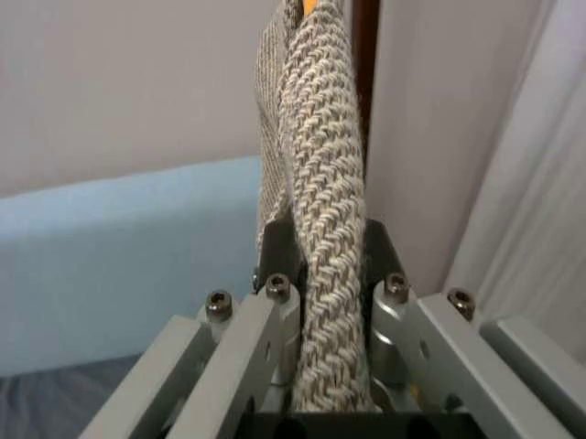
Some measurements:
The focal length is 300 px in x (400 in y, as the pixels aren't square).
Query: What's the distance to point 79,124 from the camera position, in centimeters? A rough figure will do.
Result: 66 cm
Query: Find the distance between point 35,54 and the camera. In centimeters, please. A rough figure will do.
Result: 57 cm
Query: How much distance separates the camera from point 38,48, in centimeters? A rough figure will do.
Result: 56 cm
Query: Give the depth of point 124,297 relative to the camera. In centimeters, please. A rough figure will do.
Result: 78 cm
Query: which one closer to camera, point 27,44 or point 111,265?
Result: Point 27,44
Query: How far is point 184,307 from me, looking through this camera, in centimeters? A rough figure will do.
Result: 79 cm
